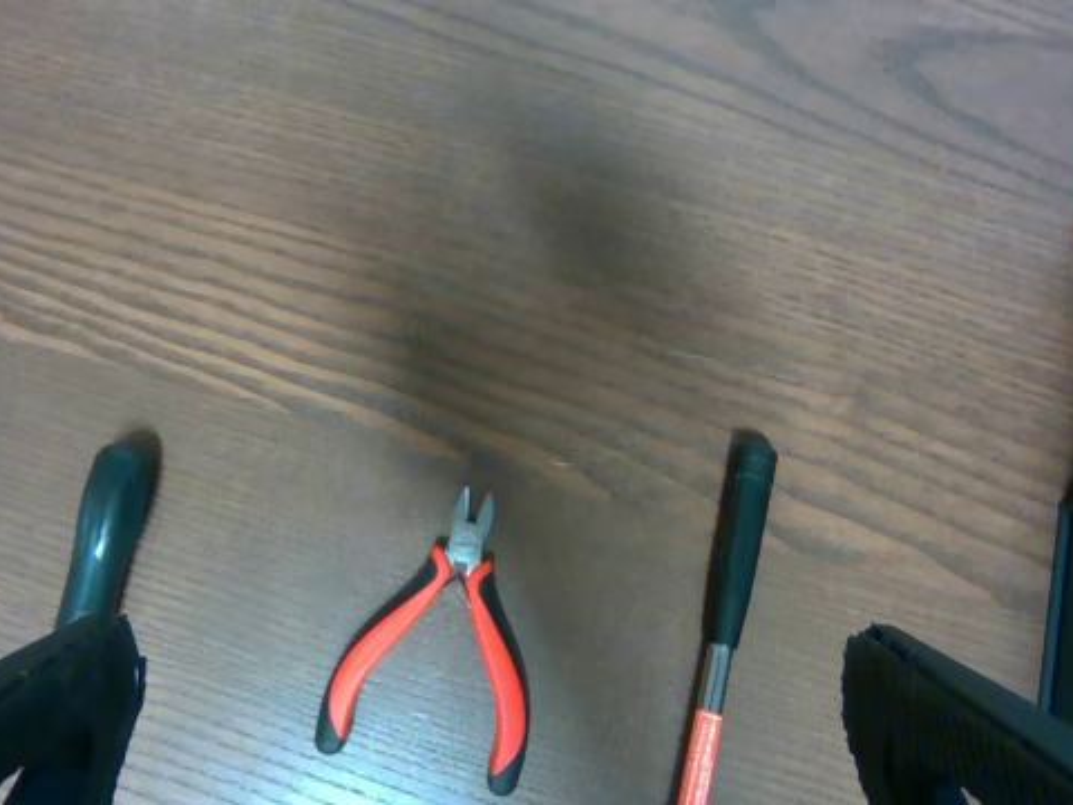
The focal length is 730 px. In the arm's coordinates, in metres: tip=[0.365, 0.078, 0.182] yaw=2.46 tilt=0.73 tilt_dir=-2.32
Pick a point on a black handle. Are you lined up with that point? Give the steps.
Black handle: at (754, 457)
Going straight down, the gripper lands at: (460, 625)
Gap right in the picture ≈ 0.117 m
Gap up in the picture ≈ 0.065 m
Picture right, in the arm's axes = (cos(yaw), sin(yaw)) = (cos(2.46), sin(2.46)) = (-0.777, 0.630)
Picture up, in the arm's axes = (-sin(yaw), cos(yaw)) = (-0.630, -0.777)
Move = gap right × picture right + gap up × picture up = 0.117 × (-0.777, 0.630) + 0.065 × (-0.630, -0.777) = (-0.132, 0.023) m
Target = tip + move = (0.365, 0.078) + (-0.132, 0.023) = (0.233, 0.101) m
Length of the move = √((-0.132)² + 0.023²) = 0.134 m
Lined up (within 0.02 m)? 0.134 ≥ 0.02, so no
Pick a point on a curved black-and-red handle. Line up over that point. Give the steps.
Curved black-and-red handle: at (392, 622)
Going straight down, the gripper lands at: (460, 625)
Gap right in the picture ≈ -0.025 m
Gap up in the picture ≈ 0.000 m
Picture right, in the arm's axes = (cos(yaw), sin(yaw)) = (cos(2.46), sin(2.46)) = (-0.777, 0.630)
Picture up, in the arm's axes = (-sin(yaw), cos(yaw)) = (-0.630, -0.777)
Move = gap right × picture right + gap up × picture up = -0.025 × (-0.777, 0.630) + 0.000 × (-0.630, -0.777) = (0.019, -0.016) m
Target = tip + move = (0.365, 0.078) + (0.019, -0.016) = (0.384, 0.062) m
Length of the move = √(0.019² + (-0.016)²) = 0.025 m
Lined up before moving (within 0.02 m)? 0.025 ≥ 0.02, so no
